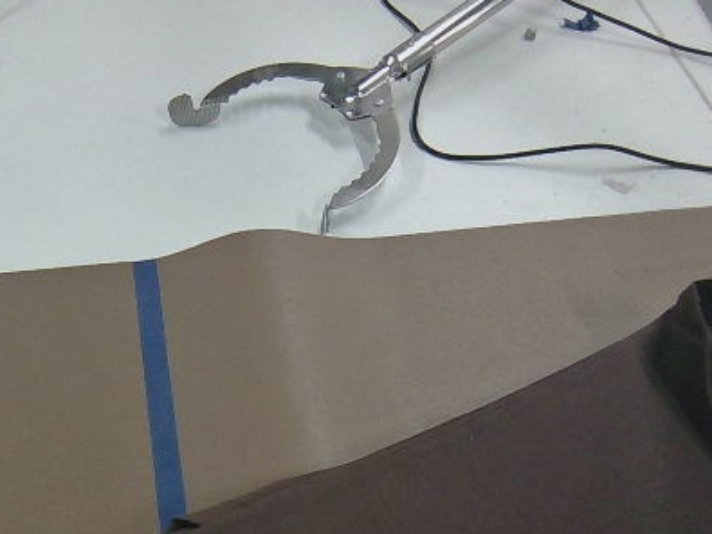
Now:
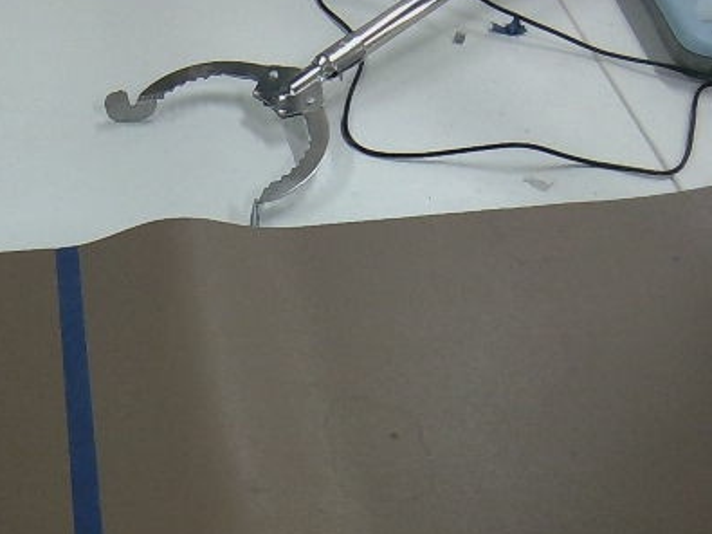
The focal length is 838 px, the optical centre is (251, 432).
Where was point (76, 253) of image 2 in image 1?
[154, 266]
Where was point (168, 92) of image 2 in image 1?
[232, 95]
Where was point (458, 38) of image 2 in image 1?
[529, 35]
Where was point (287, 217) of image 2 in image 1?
[358, 223]
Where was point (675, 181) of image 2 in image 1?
out of view
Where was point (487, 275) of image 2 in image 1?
[583, 287]
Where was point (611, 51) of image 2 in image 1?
[689, 46]
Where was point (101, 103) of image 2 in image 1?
[165, 107]
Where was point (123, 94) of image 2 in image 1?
[187, 98]
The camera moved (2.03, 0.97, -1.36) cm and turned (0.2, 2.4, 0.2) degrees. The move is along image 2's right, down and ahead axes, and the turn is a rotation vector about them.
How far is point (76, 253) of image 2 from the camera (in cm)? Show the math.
In image 1: (154, 266)
Lens distortion: small
With the camera's turn undone = (154, 266) rotated by (-0.2, -2.4, -0.2) degrees = (118, 268)
Disparity in x = 118 − 76 = 42 px
Pixels from centre = 118 − 251 = -133 px
Depth = (focal length × move right − pixels from centre × move ahead) / disparity = (838 × 2.03 − (-133) × (-1.36)) / 42 = (1701.14 − 180.88) / 42 = 1520.26 / 42 = 36.2 cm
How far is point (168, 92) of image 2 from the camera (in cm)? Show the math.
In image 1: (232, 95)
Lens distortion: small
With the camera's turn undone = (232, 95) rotated by (-0.2, -2.4, -0.2) degrees = (196, 98)
Disparity in x = 196 − 168 = 28 px
Pixels from centre = 196 − 251 = -55 px
Depth = (focal length × move right − pixels from centre × move ahead) / disparity = (838 × 2.03 − (-55) × (-1.36)) / 28 = (1701.14 − 74.8) / 28 = 1626.34 / 28 = 58.1 cm
